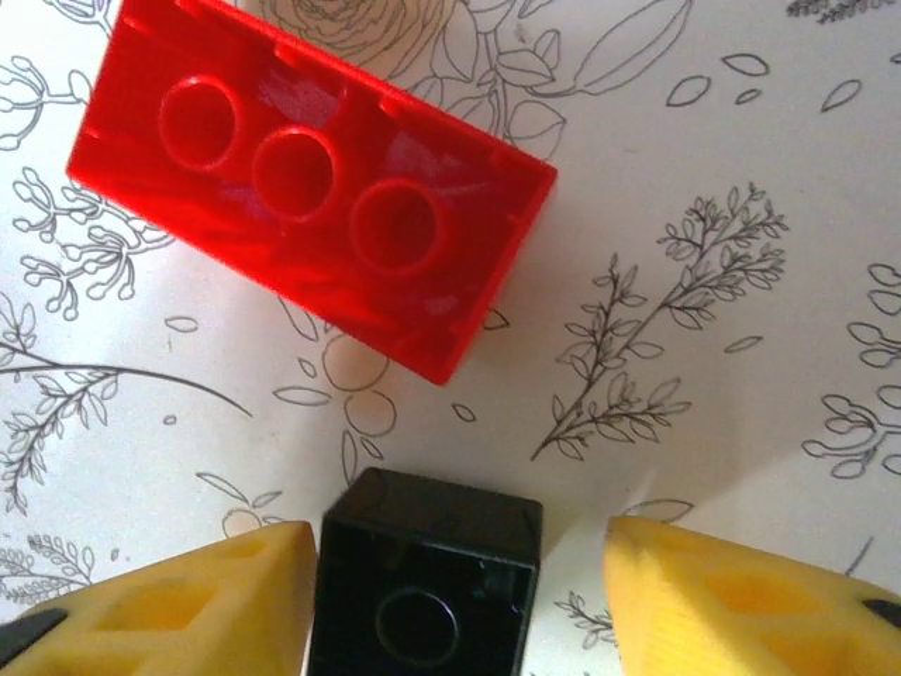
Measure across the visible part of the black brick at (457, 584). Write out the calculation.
Actual size: about 3.2 cm
Opposite edges: (319, 569), (534, 593)
Apparent size = sqrt((534 - 319)^2 + (593 - 569)^2) = 216 px
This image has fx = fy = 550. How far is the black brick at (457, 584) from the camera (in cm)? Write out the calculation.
Depth = focal length * actual size / apparent size = 550 * 3.2 / 216 = 8.1 cm
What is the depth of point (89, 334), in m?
0.11
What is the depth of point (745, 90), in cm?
8.2
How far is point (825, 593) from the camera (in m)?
0.06
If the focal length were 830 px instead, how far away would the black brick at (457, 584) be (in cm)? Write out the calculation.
Depth = focal length * actual size / apparent size = 830 * 3.2 / 216 = 12.3 cm
